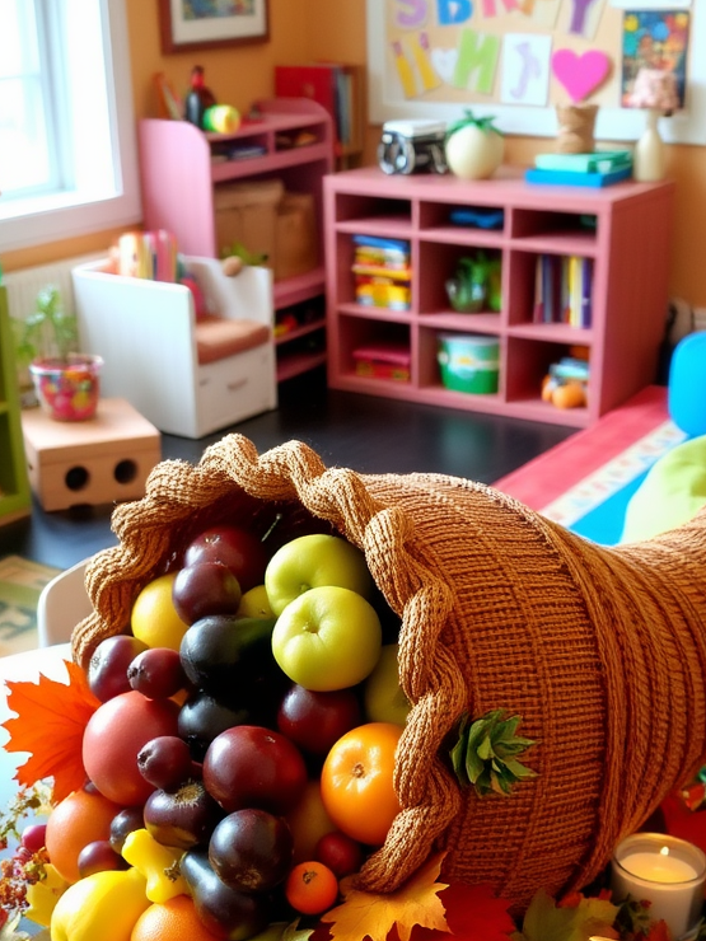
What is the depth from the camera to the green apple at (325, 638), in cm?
85.4
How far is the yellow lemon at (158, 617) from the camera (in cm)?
96.8
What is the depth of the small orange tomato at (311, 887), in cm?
86.1
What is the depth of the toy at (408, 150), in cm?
491.4
